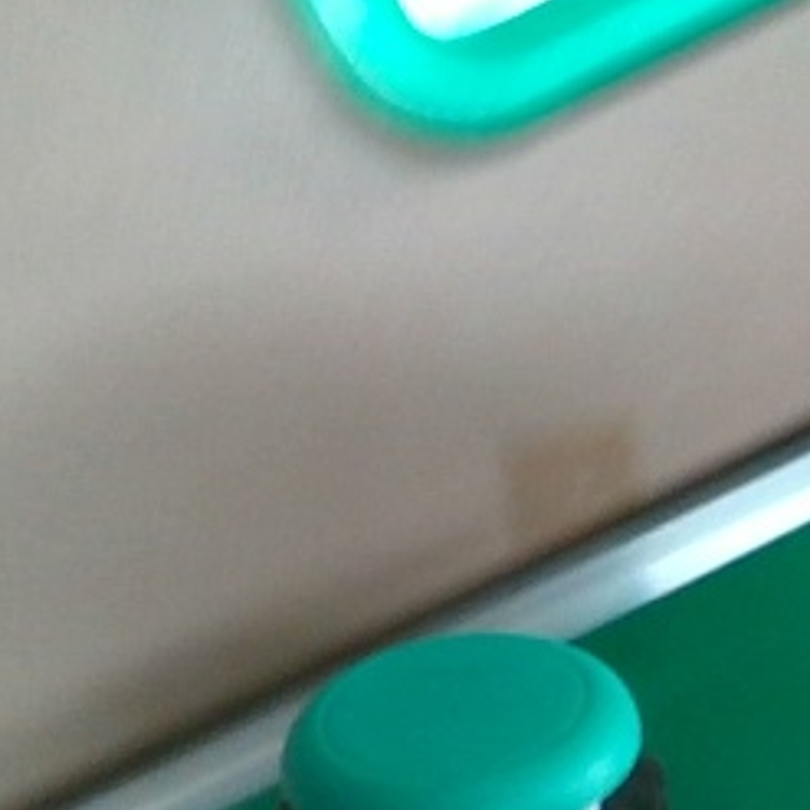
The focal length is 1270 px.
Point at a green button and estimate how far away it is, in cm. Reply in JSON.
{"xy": [467, 749], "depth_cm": 13.4}
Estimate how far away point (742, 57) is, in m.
0.262
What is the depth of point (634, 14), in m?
0.235
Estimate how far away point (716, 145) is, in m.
0.264
